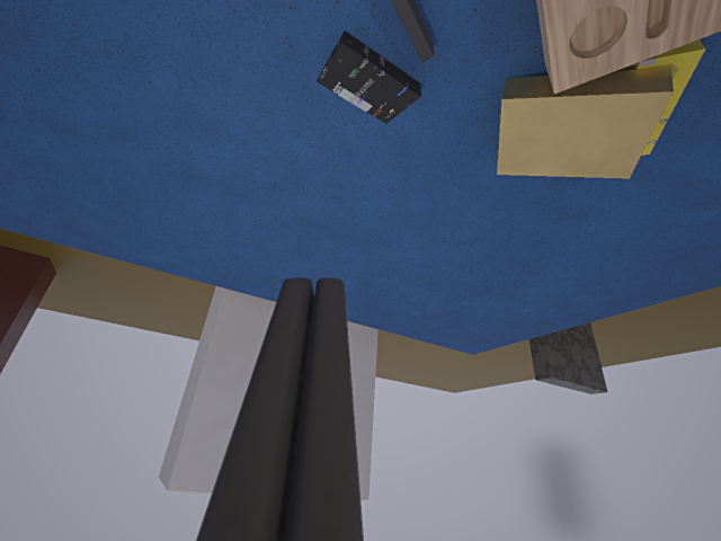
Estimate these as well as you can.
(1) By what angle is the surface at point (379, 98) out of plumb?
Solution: 71°
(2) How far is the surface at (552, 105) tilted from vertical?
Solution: 77°
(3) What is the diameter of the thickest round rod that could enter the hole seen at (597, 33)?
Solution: 1.5 inches
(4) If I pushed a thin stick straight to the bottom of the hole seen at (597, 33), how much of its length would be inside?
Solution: 0.4 inches
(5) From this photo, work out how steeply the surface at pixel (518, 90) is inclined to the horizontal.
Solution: 90°
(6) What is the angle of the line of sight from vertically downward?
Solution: 61°
